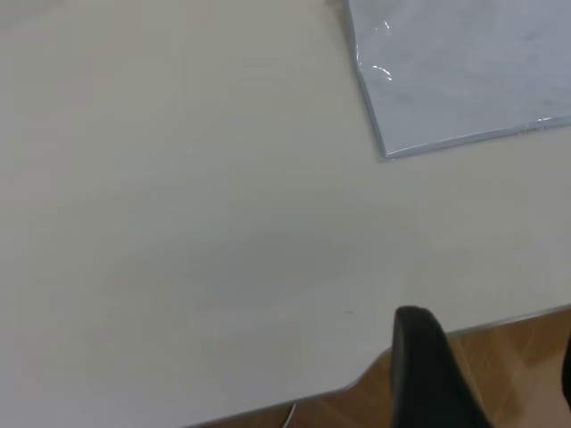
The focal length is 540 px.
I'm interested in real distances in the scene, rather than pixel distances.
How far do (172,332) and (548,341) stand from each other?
3.564 ft

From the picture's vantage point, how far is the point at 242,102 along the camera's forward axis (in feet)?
1.88

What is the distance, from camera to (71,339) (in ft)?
1.53

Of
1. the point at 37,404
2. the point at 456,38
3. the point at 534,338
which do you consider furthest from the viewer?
the point at 534,338

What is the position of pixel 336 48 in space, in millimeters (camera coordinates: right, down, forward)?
(49, -189, 601)

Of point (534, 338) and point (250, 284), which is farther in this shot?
point (534, 338)

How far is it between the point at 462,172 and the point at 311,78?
186 millimetres

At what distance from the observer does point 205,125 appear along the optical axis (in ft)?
1.84

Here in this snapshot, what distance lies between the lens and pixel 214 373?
452mm

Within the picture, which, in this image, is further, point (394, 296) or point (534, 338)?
point (534, 338)

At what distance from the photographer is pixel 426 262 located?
49.3cm

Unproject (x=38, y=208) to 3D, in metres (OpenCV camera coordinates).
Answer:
(-0.239, -0.012, 0.521)

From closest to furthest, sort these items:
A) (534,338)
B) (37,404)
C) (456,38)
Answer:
(37,404) → (456,38) → (534,338)

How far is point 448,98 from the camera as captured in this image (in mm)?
567

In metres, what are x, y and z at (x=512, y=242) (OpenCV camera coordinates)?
(0.200, 0.020, 0.500)

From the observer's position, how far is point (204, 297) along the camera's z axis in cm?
48.1

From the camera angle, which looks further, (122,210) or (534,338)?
(534,338)

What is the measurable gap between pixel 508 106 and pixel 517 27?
10.9cm

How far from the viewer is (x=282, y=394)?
17.51 inches

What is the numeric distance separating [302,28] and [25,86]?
0.30 m

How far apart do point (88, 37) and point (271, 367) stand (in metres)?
0.42

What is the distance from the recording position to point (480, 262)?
0.49m

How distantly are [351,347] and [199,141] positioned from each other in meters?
0.25
